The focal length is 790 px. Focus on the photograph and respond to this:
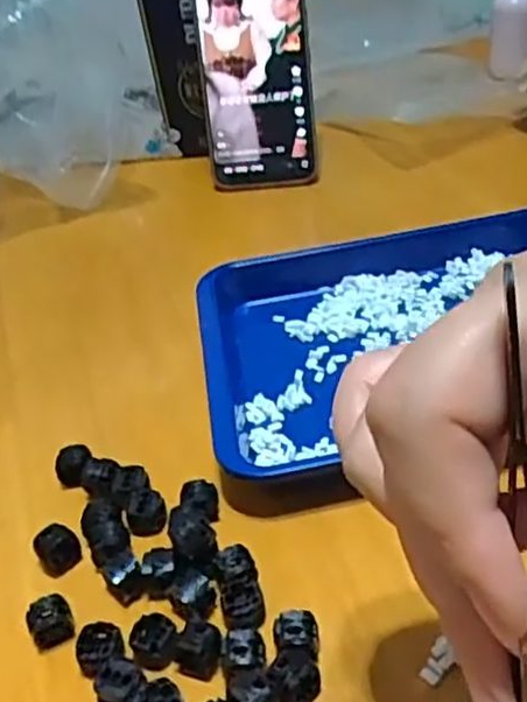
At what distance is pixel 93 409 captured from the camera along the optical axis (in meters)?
0.40

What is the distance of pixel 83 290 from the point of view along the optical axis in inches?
18.68

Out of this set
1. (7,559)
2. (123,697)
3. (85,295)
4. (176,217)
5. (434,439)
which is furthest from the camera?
(176,217)

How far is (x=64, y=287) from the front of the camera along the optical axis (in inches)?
18.87

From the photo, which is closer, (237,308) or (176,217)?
(237,308)

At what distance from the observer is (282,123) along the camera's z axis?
21.25 inches

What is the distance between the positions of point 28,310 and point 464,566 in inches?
14.81

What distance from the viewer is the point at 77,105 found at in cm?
58.5

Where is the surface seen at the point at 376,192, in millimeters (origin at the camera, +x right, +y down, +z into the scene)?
(79, -111, 545)

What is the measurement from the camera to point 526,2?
0.63 m

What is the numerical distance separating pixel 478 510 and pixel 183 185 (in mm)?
470

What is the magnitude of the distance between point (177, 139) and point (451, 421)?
50.6cm

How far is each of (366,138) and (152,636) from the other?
0.43m

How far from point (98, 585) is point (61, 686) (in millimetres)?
41

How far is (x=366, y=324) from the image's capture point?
414 millimetres

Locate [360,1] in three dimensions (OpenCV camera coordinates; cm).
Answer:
(10.3, -36.9, 81.8)

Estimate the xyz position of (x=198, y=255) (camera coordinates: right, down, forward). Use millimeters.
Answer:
(-41, -61, 506)

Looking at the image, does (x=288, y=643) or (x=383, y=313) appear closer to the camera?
(x=288, y=643)

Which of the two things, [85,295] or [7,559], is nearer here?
[7,559]

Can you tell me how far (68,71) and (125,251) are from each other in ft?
0.52

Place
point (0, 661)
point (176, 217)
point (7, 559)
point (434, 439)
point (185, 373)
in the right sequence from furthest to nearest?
point (176, 217) > point (185, 373) > point (7, 559) > point (0, 661) > point (434, 439)

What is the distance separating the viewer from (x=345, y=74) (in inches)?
27.88

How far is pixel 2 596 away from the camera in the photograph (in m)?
0.32
